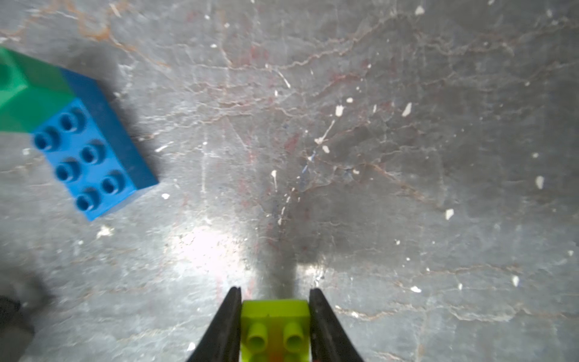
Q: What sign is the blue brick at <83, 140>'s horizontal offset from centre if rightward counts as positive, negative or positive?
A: negative
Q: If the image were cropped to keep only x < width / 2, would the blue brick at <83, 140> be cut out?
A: no
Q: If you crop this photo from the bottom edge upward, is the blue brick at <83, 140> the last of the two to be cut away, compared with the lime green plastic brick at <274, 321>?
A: yes
